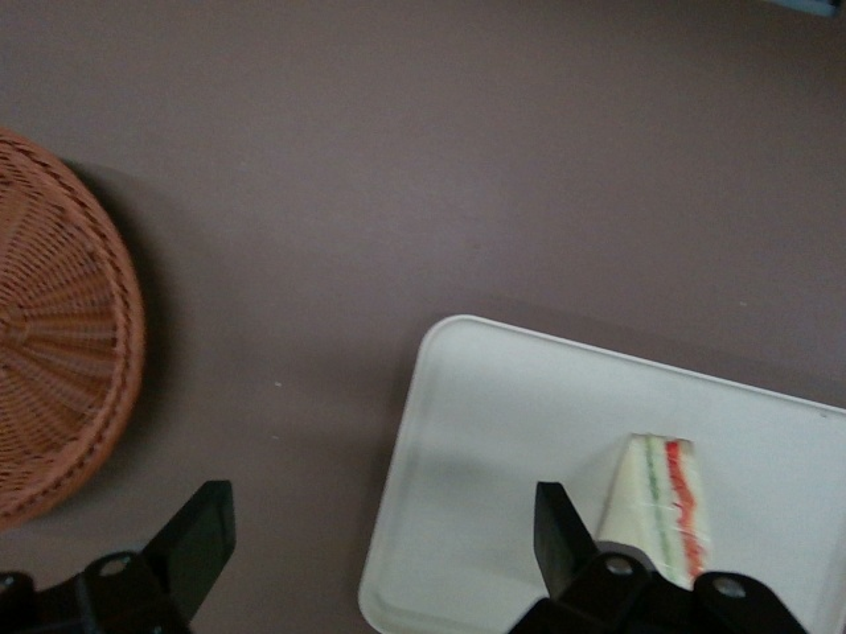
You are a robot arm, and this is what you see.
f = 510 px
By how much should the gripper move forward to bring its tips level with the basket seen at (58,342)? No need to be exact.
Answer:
roughly 23 cm
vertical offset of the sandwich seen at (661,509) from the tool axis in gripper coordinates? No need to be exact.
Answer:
down by 10 cm
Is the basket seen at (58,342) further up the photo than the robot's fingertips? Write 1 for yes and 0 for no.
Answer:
1
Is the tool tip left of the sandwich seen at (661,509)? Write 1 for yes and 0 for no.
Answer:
1
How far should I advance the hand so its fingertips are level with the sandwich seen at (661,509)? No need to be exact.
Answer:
roughly 16 cm
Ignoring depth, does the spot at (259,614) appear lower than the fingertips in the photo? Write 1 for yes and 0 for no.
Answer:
1
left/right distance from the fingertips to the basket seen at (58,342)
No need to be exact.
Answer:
left by 27 cm
